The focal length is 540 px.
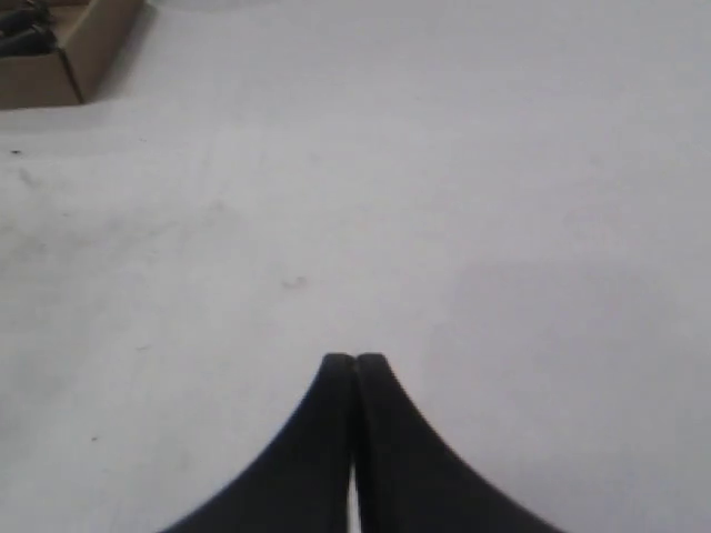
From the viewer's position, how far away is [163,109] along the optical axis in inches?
13.06

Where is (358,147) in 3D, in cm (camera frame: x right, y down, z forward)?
(0.1, -5.3, 30.1)

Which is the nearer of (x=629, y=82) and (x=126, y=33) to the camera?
(x=629, y=82)

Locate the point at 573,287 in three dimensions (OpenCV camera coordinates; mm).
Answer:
(93, 19, 234)

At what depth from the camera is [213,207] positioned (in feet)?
0.90

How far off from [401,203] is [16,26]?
31.5cm

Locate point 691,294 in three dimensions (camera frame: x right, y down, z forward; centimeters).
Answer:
(13.9, 2.2, 22.9)

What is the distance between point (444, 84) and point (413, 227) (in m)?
0.12

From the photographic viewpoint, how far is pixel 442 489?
69mm

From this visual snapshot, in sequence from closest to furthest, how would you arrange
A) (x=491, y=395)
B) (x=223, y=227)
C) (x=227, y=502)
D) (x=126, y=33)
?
(x=227, y=502)
(x=491, y=395)
(x=223, y=227)
(x=126, y=33)

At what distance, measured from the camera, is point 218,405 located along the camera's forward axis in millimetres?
205

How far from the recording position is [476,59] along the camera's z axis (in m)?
0.35

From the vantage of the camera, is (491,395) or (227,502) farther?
(491,395)

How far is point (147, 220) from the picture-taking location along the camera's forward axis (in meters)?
0.27

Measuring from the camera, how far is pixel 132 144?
31.0 cm

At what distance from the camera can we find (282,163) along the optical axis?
0.968 ft

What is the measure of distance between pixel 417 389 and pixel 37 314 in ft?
0.54

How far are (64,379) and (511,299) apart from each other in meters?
0.18

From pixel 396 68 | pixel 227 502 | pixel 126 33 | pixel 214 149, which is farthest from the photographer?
pixel 126 33

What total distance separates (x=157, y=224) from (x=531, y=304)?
7.06 inches

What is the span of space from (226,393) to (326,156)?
5.58 inches

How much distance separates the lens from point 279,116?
0.32m

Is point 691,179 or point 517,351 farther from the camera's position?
point 691,179
